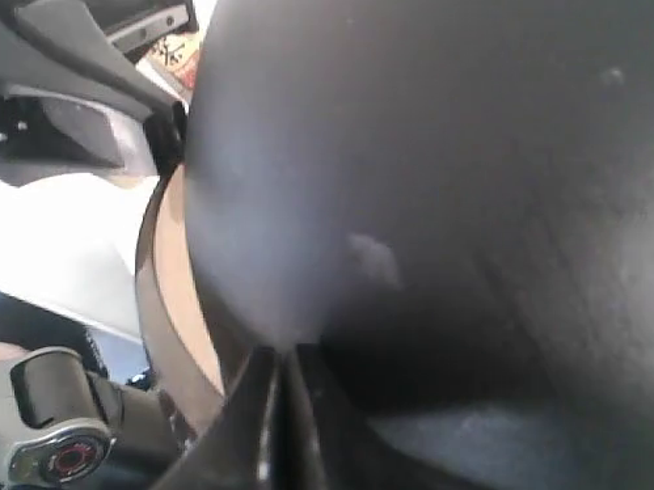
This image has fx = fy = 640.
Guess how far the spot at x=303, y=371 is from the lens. around 4.1 inches
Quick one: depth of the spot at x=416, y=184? around 4.0 inches
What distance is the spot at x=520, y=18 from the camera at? around 3.6 inches
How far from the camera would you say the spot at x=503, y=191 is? around 3.8 inches
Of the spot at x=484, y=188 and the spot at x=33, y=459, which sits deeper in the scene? the spot at x=33, y=459
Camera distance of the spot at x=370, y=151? around 4.2 inches
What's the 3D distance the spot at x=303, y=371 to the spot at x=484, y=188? around 1.6 inches
